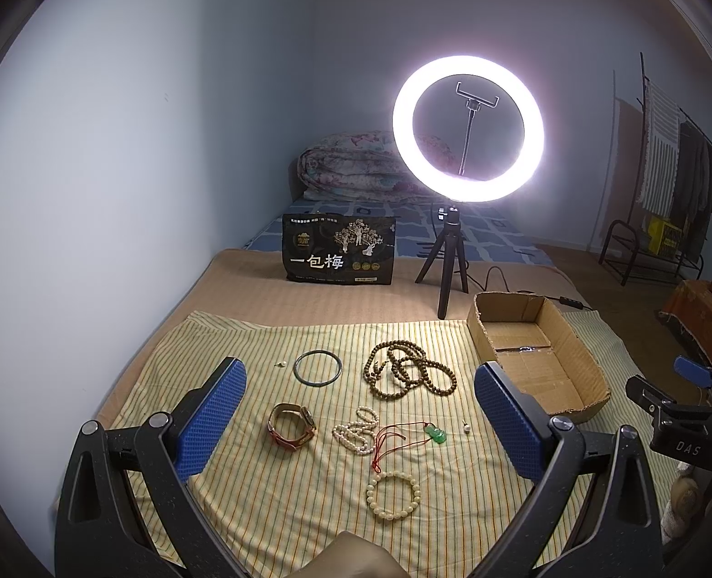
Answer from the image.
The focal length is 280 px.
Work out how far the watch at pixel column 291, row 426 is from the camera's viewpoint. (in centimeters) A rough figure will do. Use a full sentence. The watch at pixel column 291, row 426 has a depth from the camera of 31 cm.
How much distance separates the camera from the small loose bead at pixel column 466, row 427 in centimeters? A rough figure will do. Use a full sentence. In this image, the depth of the small loose bead at pixel column 466, row 427 is roughly 30 cm.
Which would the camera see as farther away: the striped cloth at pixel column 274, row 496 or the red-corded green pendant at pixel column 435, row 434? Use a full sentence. Of the striped cloth at pixel column 274, row 496 and the red-corded green pendant at pixel column 435, row 434, the one with the larger depth is the red-corded green pendant.
